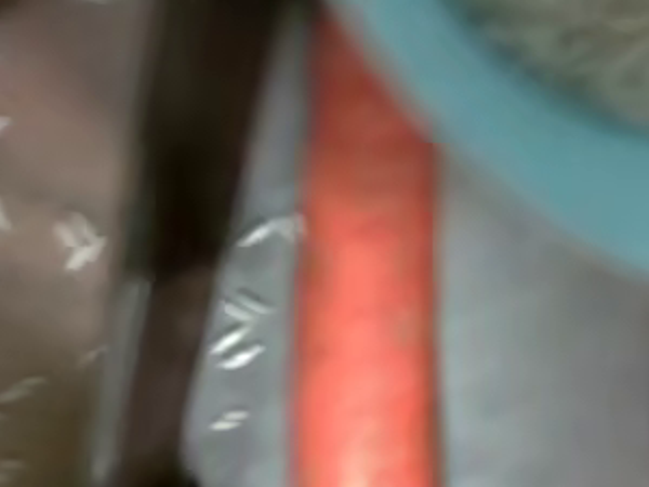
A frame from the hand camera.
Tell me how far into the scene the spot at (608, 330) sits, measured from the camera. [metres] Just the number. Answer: 0.126
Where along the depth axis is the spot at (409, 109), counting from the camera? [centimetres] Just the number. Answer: 10.6
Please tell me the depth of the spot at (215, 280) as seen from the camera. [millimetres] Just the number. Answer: 128
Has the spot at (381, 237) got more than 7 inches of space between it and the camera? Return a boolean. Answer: False
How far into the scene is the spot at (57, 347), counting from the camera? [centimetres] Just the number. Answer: 13.8
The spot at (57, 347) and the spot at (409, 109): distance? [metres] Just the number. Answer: 0.080
